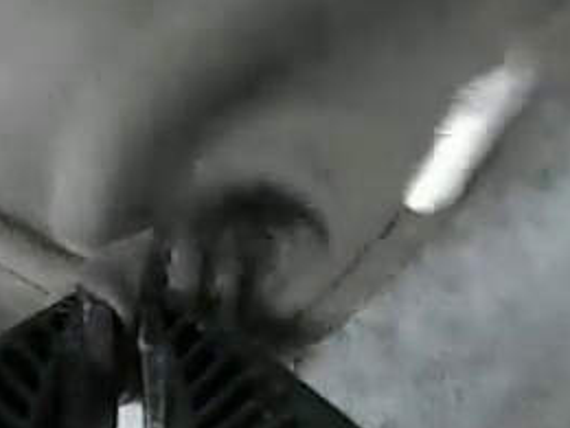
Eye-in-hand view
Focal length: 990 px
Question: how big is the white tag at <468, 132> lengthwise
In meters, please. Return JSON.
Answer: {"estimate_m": 0.029}

